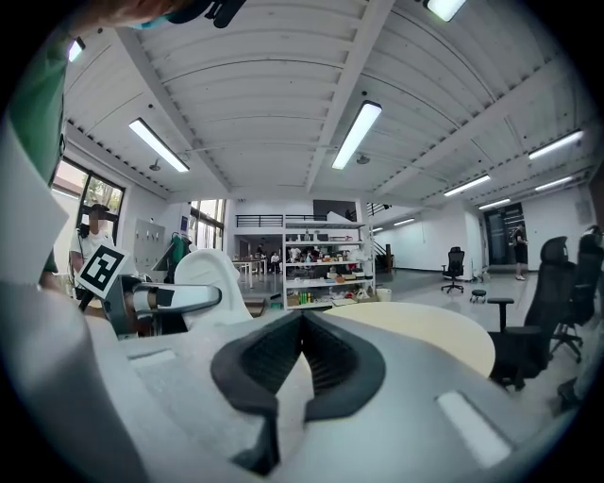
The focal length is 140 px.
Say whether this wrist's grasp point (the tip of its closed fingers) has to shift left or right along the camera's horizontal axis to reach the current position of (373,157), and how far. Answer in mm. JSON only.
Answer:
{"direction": "right", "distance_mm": 1265}

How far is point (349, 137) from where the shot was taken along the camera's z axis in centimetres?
141.9

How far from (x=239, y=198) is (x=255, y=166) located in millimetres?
1094

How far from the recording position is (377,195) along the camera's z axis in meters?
3.552

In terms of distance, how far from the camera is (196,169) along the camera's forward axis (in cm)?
230.3

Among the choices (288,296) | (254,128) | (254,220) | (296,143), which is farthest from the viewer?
(254,220)

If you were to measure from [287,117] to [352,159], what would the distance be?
1449 mm

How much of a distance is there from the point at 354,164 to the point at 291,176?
4.497ft

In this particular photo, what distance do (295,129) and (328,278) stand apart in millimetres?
2833

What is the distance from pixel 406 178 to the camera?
248.2 cm

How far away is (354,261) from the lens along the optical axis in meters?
2.884

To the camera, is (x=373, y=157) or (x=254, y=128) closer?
(x=254, y=128)

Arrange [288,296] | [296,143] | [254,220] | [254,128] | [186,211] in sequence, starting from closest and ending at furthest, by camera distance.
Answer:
[254,128], [296,143], [288,296], [186,211], [254,220]

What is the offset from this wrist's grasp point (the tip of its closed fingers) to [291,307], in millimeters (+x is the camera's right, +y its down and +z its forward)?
(-227, 1230, 2513)

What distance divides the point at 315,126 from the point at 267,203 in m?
4.201

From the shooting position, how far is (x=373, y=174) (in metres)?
2.816

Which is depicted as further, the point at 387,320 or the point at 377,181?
the point at 377,181

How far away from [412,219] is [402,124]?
186.28 inches

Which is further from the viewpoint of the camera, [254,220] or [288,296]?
[254,220]

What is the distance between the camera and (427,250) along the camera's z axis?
176.58 inches

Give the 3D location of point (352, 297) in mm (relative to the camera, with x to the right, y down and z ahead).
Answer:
(1031, 1177, 2767)

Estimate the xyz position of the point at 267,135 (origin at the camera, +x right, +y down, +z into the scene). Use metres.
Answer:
(-0.521, -1.557, 1.766)

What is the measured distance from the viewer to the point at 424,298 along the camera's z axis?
2697mm

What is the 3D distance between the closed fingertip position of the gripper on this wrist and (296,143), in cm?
236.2

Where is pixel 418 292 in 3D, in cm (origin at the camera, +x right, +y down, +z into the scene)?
(311.2, 139.2, 308.6)

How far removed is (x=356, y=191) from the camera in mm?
3596

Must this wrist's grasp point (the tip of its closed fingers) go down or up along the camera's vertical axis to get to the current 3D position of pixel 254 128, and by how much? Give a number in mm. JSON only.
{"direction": "up", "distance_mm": 1623}
